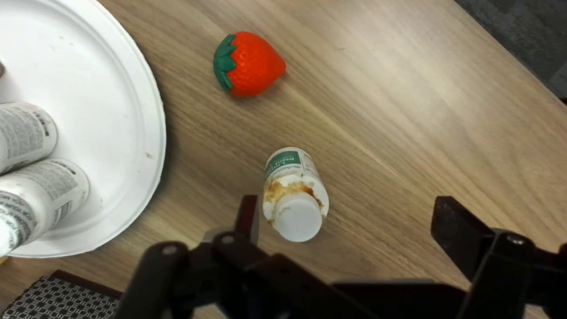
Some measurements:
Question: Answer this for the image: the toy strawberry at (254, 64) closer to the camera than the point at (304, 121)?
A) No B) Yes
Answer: B

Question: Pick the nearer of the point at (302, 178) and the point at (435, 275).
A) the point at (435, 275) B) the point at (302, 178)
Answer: B

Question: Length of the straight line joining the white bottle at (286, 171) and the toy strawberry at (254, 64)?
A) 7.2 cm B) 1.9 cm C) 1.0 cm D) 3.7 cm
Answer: A

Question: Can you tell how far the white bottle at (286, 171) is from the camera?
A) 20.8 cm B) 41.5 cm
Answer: A

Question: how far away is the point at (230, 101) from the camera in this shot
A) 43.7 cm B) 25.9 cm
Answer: B

